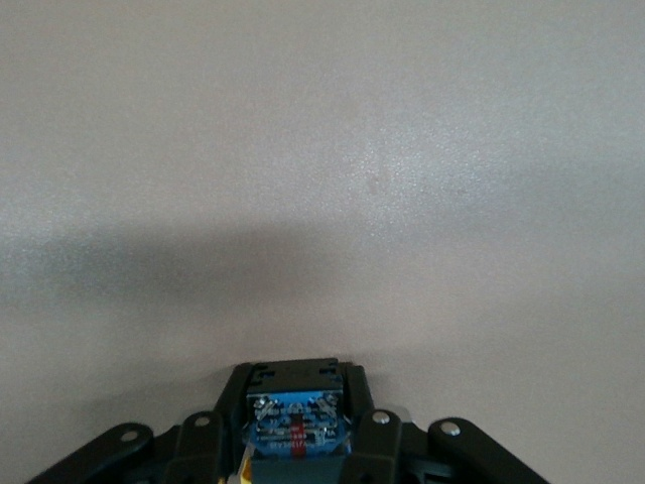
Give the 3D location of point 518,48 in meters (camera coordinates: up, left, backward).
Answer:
(0.078, -0.077, -0.154)

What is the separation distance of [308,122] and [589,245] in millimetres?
127

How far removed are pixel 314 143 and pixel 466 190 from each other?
63 millimetres

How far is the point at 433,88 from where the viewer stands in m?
0.153

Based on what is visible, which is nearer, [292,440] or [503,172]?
[292,440]

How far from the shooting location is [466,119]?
0.155 m

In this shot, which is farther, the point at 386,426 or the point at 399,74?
the point at 399,74

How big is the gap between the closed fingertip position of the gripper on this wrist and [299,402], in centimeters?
3.4

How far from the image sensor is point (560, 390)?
16.7cm

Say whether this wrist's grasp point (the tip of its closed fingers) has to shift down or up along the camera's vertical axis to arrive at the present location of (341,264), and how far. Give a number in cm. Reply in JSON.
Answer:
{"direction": "up", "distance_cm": 5.1}

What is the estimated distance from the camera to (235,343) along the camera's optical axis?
0.503 feet

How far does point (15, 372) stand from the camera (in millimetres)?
147

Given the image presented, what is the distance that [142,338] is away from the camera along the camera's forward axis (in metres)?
0.150

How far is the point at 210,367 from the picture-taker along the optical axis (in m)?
0.153

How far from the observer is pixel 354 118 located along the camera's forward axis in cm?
15.1

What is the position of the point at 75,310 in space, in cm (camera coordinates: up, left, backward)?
(-2.5, 9.5, -14.7)

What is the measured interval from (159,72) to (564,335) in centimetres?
19.5

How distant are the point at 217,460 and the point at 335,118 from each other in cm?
11.9

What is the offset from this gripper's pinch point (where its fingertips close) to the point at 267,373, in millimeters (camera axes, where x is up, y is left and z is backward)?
(11, 11, 17)

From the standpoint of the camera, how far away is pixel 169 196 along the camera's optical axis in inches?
5.79

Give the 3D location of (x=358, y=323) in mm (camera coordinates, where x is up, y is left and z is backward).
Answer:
(-32, -13, -157)

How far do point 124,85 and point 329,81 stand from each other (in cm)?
7.6

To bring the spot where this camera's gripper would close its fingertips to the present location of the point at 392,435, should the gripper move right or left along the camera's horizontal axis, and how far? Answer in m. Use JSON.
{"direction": "right", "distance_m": 0.029}

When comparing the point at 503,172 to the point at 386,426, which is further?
the point at 503,172

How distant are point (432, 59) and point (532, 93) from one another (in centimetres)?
4.3
